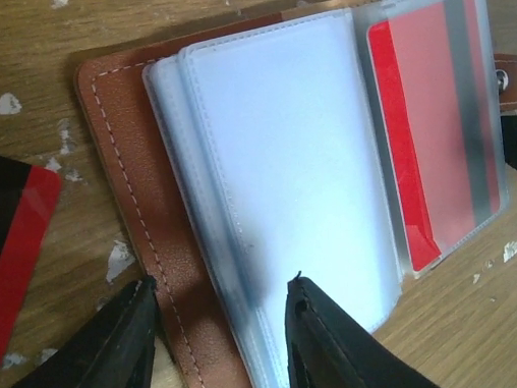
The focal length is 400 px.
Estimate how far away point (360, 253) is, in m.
0.119
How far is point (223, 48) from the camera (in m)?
0.092
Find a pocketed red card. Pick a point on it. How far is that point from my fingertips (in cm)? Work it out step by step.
Where the fingertips would meet: at (219, 304), depth ≈ 9.5 cm
Pocketed red card: at (434, 77), depth ≈ 13.2 cm
Forward = object depth − fingertip depth = 13.2 − 9.5 = 3.7 cm
Right of the fingertips ≈ 7.2 cm
Down from the fingertips ≈ -6.2 cm
Distance = √(forward² + right² + down²) = √(3.7² + 7.2² + (-6.2)²) = 10.2 cm
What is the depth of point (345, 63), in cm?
11.3
